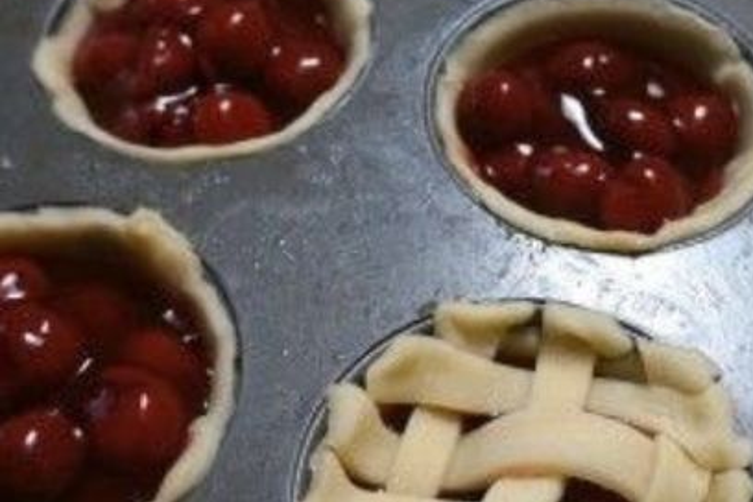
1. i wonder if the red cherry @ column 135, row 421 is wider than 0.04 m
No.
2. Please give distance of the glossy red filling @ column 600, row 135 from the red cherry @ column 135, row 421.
0.11 m.
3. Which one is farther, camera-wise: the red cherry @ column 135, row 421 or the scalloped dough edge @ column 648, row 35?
The scalloped dough edge.
